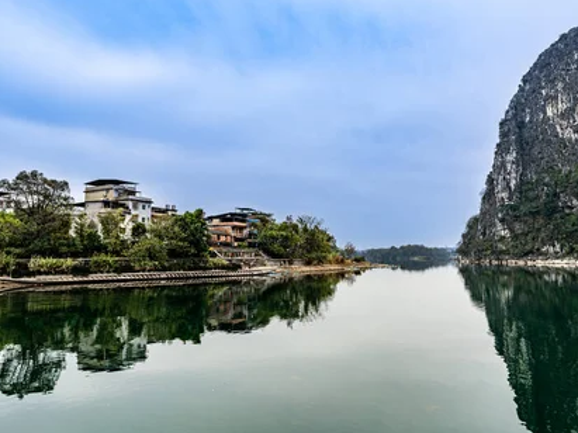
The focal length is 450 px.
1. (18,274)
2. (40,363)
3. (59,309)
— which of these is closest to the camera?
(40,363)

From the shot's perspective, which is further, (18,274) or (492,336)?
(18,274)

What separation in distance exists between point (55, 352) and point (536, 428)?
58.0 ft

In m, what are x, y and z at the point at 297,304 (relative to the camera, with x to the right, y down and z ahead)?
(0.68, 7.13, 36.55)

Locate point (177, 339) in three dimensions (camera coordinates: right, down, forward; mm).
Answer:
(-5426, 6012, 22141)

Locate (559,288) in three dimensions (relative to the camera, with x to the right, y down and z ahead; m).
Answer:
(27.91, 7.50, 46.12)

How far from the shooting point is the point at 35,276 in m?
49.2

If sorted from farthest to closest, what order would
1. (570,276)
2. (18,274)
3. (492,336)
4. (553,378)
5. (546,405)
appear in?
(570,276) → (18,274) → (492,336) → (553,378) → (546,405)

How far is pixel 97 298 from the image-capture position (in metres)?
37.8

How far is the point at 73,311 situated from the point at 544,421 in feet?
92.2

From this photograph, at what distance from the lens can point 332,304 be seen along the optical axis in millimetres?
36505

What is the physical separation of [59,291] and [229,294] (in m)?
15.9

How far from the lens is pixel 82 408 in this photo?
475 inches

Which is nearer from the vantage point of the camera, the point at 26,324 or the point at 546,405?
the point at 546,405

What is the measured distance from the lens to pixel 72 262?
2042 inches

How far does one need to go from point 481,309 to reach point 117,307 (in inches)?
1036

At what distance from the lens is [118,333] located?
23276 millimetres

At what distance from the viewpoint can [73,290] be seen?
44524 millimetres

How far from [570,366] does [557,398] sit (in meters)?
4.11

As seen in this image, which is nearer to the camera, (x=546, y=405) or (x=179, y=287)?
(x=546, y=405)

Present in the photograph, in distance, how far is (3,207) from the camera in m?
72.4

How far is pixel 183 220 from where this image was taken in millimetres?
63086

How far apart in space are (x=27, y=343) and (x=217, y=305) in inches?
647
